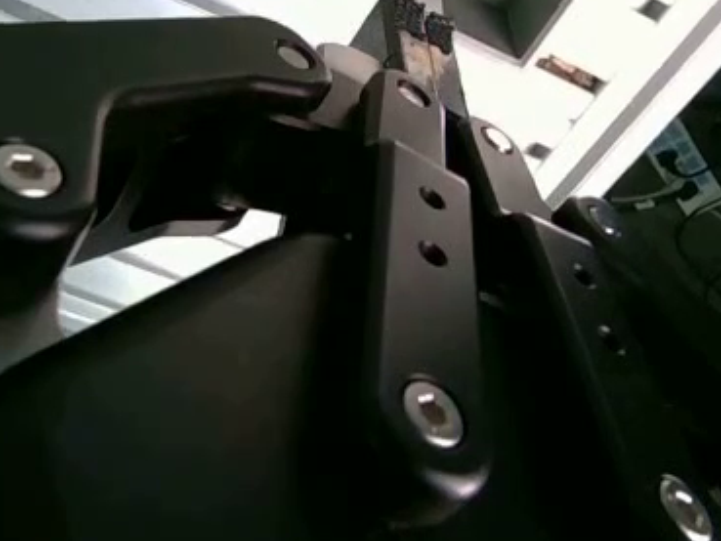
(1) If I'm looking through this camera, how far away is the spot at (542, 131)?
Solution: Approximately 0.345 m.
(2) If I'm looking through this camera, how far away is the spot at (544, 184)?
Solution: Approximately 0.364 m.
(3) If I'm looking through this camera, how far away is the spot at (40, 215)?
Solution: Approximately 0.071 m.
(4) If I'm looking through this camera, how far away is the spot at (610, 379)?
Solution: Approximately 0.089 m.
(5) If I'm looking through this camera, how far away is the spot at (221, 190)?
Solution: Approximately 0.118 m.
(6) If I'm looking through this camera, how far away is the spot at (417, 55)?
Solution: Approximately 0.151 m.
